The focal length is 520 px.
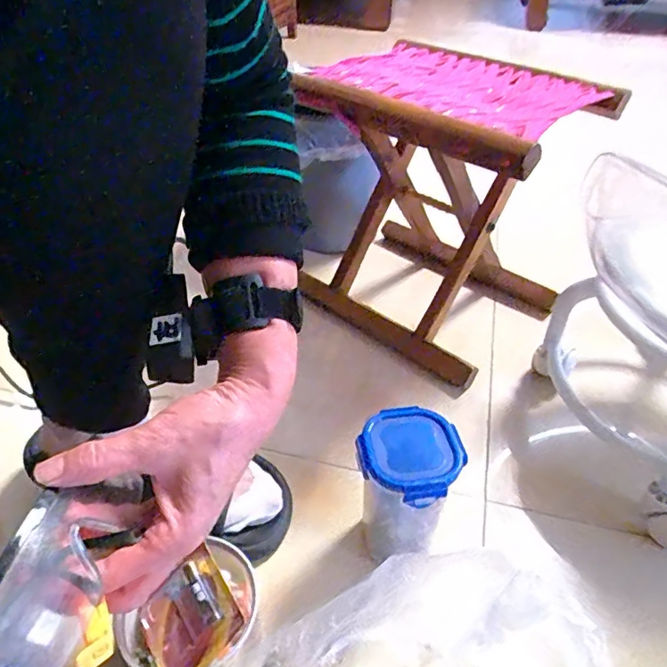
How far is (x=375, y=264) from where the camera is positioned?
0.966 meters

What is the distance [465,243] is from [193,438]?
19.07 inches

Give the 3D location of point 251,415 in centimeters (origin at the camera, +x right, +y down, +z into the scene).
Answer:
(-4.7, 4.7, 29.9)

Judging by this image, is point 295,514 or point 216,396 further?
point 295,514

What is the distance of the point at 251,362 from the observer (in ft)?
1.012

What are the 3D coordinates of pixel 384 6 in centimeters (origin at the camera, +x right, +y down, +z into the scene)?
(23.1, -147.3, 236.0)

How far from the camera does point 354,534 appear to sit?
1.689 feet

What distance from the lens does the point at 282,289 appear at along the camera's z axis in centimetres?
33.4

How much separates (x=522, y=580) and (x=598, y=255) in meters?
0.347

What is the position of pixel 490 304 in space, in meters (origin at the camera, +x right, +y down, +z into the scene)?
(0.237, -0.044, 0.789)

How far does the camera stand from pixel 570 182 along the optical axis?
0.723 meters

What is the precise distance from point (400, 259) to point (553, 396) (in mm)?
367

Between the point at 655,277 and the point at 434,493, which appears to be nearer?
the point at 434,493

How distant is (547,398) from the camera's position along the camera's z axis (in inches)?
25.72

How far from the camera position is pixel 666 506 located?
48.4 cm

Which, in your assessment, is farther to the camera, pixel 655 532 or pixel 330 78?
pixel 330 78

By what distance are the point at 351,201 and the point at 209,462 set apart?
0.569 m

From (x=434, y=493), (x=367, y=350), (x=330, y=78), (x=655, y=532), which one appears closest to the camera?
(x=434, y=493)

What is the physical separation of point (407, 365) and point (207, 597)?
0.418m

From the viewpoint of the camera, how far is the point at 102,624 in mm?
260

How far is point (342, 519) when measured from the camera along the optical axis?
529 mm

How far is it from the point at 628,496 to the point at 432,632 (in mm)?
290

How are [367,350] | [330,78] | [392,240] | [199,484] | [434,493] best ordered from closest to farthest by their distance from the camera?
[199,484] → [434,493] → [330,78] → [367,350] → [392,240]
